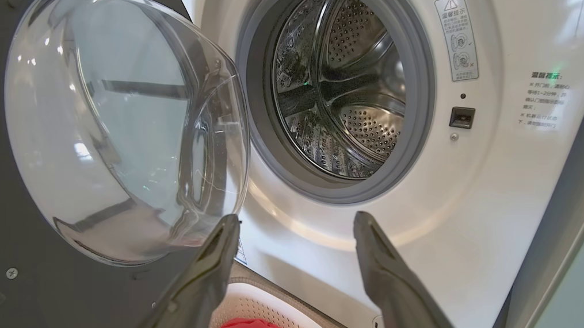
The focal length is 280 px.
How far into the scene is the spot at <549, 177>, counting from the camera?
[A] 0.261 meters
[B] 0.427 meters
A
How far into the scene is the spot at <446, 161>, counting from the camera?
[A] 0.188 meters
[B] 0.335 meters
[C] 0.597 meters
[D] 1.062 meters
B
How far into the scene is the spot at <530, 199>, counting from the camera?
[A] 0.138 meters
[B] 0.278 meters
B
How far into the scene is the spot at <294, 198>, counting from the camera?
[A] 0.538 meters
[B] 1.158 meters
A
